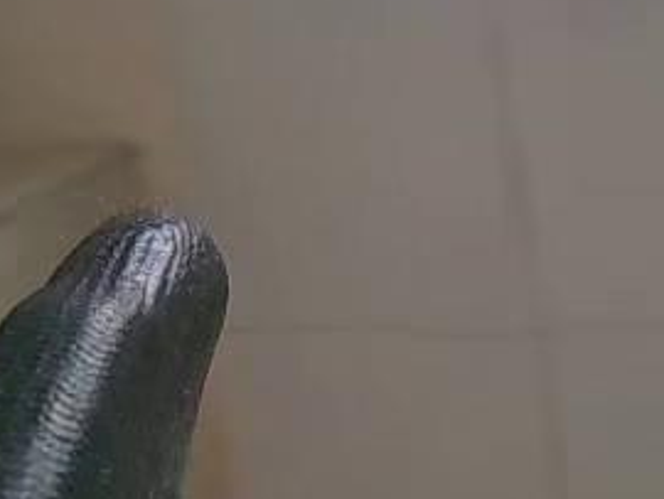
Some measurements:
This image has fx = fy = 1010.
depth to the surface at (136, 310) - 8 centimeters.
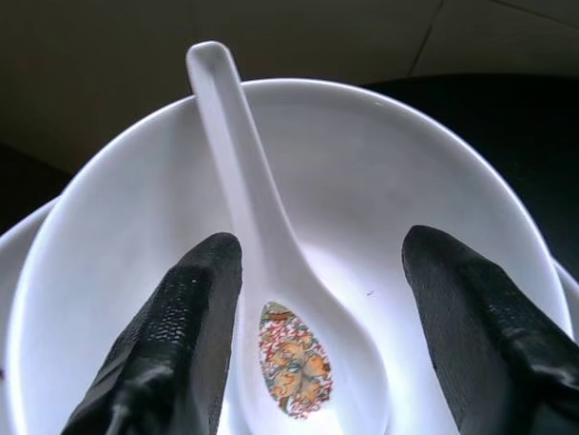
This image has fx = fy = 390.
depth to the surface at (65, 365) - 11 centimeters.
